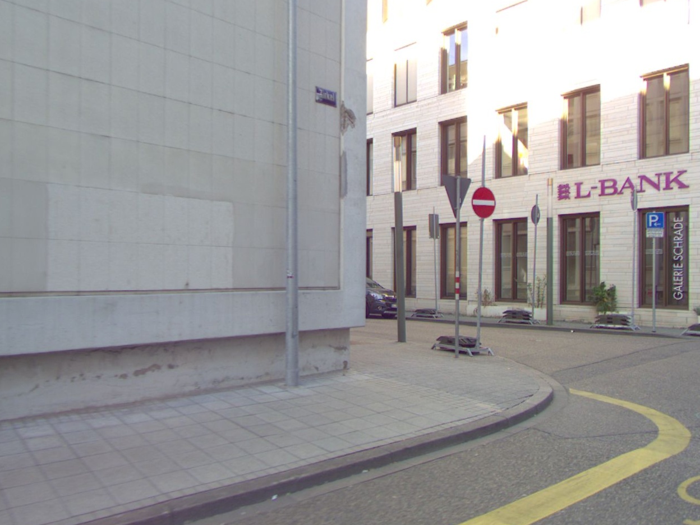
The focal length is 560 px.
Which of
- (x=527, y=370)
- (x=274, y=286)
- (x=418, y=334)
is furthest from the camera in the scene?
(x=418, y=334)

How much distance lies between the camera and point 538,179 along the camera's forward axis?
21.0 metres

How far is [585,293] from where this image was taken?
77.6 feet

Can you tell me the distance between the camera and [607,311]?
1907 cm

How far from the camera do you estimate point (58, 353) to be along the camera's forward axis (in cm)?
499

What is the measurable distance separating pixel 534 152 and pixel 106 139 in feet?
60.2

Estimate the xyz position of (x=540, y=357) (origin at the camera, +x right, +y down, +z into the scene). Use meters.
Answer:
(3.43, 1.69, 10.81)

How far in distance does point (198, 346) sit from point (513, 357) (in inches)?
261

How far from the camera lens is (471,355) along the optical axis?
34.1 feet

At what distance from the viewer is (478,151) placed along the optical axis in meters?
22.5

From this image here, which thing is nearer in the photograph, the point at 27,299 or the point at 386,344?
the point at 27,299

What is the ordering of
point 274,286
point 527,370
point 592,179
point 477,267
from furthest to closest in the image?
point 477,267
point 592,179
point 527,370
point 274,286

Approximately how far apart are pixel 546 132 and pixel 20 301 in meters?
19.5

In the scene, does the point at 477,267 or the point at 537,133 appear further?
the point at 477,267

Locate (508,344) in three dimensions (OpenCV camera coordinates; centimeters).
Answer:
(340, 172, 1280)

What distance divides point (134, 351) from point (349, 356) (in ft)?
14.7

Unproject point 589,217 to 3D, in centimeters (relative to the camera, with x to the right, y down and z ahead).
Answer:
(926, -171, 2361)

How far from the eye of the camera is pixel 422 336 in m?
14.3

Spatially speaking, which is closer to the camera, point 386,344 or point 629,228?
point 386,344

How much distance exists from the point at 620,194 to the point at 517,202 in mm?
3321

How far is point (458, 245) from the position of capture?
23.4 m

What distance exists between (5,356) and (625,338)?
13.0 metres

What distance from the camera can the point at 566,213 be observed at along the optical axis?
2058cm
